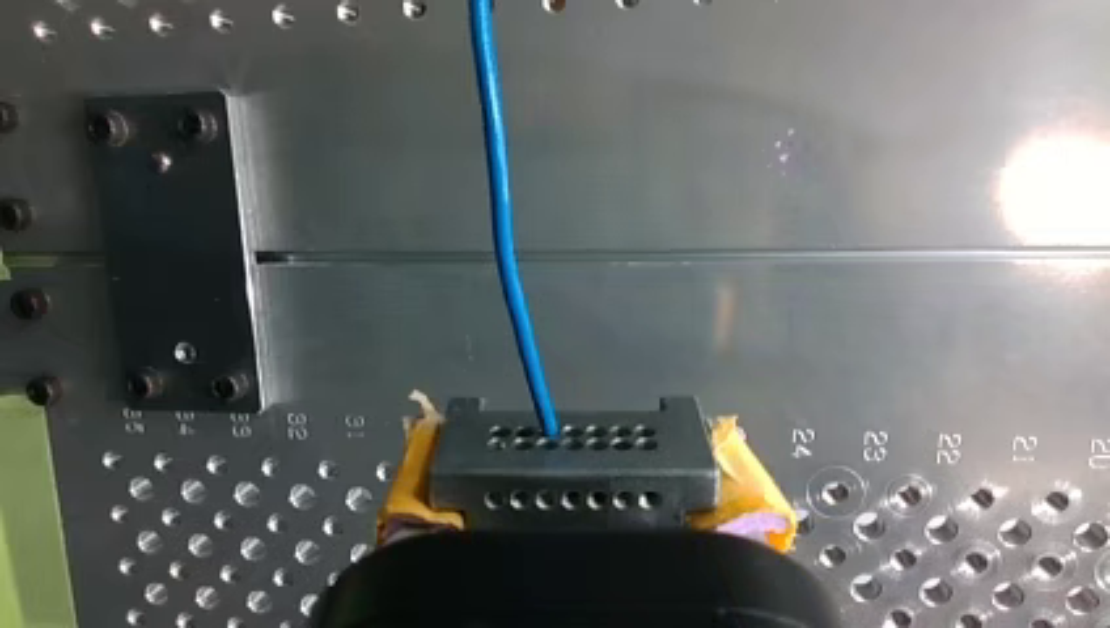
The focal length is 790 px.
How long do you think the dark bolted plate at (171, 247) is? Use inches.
4 inches.
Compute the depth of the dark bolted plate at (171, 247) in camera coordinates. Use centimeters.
25 centimeters.
